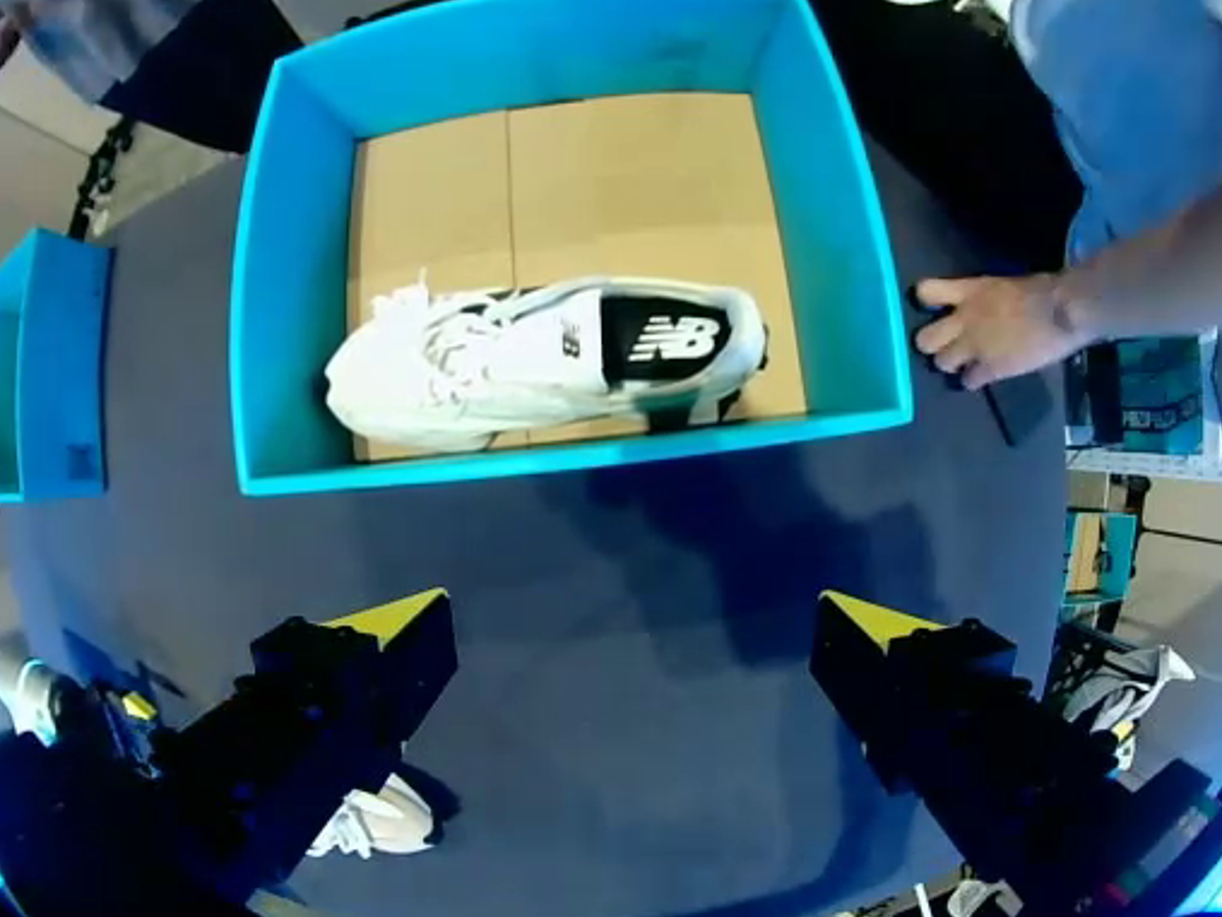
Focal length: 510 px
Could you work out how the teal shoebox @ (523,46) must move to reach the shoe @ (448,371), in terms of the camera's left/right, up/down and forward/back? Left: 2.6 centimeters, down: 24.1 centimeters and back: 1.2 centimeters
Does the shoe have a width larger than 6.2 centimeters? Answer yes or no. Yes
